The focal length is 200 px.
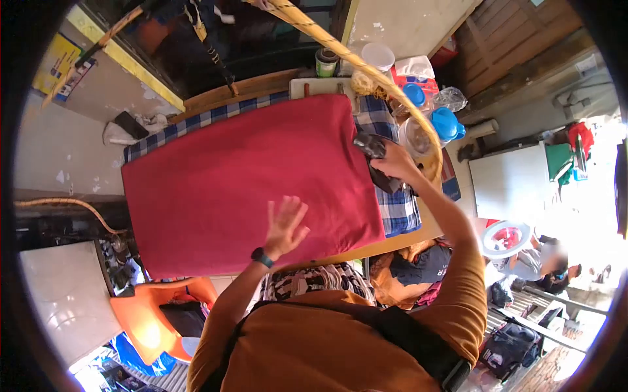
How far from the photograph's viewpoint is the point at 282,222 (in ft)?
1.65

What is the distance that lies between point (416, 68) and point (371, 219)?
51.0 centimetres

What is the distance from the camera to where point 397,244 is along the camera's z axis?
0.70 metres

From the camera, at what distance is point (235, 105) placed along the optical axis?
0.57 m

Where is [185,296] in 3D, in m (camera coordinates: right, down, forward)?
(-0.696, 0.542, 0.738)

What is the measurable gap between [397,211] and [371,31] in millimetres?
529

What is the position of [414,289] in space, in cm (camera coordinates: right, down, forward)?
(41.1, 44.7, 75.6)

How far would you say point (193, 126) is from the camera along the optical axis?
550mm

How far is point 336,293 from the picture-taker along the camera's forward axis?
340mm

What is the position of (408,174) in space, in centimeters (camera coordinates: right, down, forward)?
(18.7, -3.2, 41.3)

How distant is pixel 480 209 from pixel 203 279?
2094 mm

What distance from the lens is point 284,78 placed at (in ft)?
1.92

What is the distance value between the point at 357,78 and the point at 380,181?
12.67 inches

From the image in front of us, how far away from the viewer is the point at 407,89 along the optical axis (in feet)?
1.62

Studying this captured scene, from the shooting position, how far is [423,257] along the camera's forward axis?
27.61 inches

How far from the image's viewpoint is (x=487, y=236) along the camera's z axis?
3.545 ft

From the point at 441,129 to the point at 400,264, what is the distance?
52.3 centimetres

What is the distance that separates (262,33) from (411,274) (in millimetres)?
1507
